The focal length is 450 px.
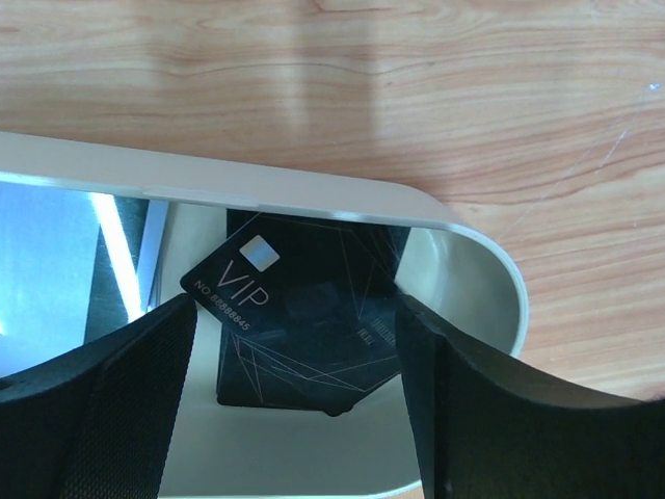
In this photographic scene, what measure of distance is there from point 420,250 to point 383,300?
22 mm

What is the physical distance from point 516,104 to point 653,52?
0.05 meters

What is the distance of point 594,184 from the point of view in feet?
0.55

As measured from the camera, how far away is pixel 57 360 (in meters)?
0.08

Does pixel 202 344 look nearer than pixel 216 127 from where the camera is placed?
No

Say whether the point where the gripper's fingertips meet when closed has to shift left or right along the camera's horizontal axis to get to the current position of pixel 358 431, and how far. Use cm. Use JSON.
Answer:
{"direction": "right", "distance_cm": 2.3}

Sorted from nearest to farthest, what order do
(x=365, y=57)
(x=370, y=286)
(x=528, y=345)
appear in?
(x=365, y=57)
(x=370, y=286)
(x=528, y=345)

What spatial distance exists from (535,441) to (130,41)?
0.13 meters

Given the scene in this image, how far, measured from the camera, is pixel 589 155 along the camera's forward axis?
0.532 ft

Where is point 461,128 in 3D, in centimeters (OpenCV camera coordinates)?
(4.2, -4.0, 14.9)

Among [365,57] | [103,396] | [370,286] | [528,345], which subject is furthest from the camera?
[528,345]

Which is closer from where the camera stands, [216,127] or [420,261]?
[216,127]

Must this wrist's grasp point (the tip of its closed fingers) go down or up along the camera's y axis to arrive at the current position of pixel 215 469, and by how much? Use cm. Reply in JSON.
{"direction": "down", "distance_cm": 5.5}

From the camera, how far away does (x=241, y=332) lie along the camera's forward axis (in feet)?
0.51

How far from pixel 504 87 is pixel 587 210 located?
6.1cm

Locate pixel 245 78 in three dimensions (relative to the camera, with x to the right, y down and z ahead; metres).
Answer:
(-0.026, -0.050, 0.130)

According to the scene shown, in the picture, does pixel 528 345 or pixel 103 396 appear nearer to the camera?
pixel 103 396

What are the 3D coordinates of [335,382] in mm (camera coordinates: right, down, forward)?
(1, 51, 171)

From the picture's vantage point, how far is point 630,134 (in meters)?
0.16

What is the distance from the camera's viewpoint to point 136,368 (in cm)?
9.6

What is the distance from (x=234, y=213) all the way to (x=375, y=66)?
0.205 ft

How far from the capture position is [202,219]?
0.14m

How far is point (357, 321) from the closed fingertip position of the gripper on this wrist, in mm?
26

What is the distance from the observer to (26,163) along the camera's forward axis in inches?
3.74

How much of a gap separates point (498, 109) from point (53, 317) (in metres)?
0.16

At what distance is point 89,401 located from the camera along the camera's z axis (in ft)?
0.25

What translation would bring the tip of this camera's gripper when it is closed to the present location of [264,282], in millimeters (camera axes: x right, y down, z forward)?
(-10, -8, 1)
